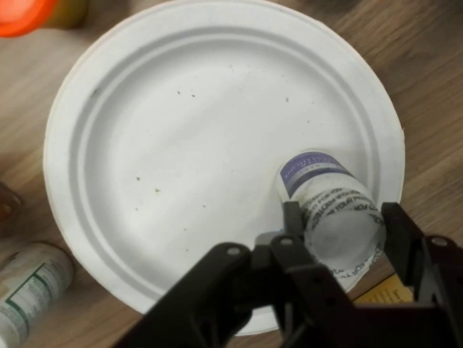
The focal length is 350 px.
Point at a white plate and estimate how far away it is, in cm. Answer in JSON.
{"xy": [221, 85], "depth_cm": 21.5}
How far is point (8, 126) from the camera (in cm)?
21.6
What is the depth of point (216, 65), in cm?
21.1
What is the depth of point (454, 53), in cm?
22.1
